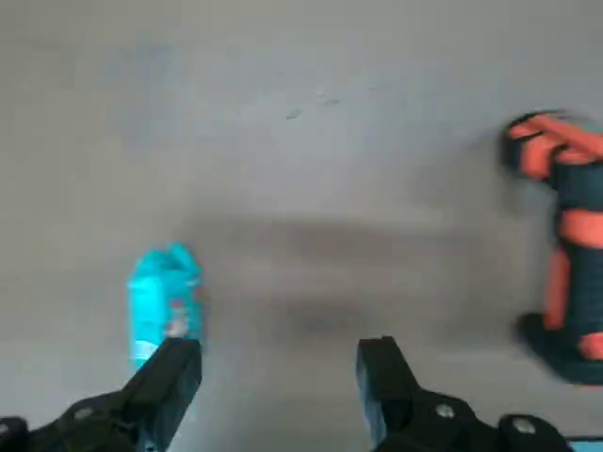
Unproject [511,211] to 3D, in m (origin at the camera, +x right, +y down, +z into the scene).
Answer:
(0.171, -0.015, 0.300)

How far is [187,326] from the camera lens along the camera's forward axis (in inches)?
11.83

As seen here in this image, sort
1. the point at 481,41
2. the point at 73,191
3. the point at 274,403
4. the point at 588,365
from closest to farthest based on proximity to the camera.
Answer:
the point at 588,365 → the point at 481,41 → the point at 73,191 → the point at 274,403

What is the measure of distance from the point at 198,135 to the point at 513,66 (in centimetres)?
25.5

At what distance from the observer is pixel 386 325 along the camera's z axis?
318mm

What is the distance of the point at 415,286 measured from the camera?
12.27 inches

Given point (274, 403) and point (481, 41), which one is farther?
point (274, 403)

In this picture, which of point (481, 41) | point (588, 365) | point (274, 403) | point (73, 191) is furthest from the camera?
point (274, 403)

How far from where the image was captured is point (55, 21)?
0.933 ft

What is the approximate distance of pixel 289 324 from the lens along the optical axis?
1.048ft

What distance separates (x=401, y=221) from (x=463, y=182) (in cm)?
5.9

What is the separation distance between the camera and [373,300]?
31.4cm

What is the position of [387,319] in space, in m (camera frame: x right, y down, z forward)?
(0.073, 0.078, 0.317)

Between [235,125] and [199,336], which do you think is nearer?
[235,125]

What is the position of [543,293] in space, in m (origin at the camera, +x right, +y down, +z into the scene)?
(0.205, 0.054, 0.310)

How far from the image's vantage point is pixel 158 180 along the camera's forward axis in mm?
303

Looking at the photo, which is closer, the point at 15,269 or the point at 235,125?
the point at 235,125

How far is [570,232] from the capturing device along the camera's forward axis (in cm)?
24.0

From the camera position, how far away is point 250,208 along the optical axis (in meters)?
0.305

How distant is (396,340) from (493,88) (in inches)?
8.77

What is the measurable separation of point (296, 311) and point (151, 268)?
12.4cm

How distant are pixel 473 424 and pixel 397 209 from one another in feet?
0.740

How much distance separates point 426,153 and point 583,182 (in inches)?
4.29
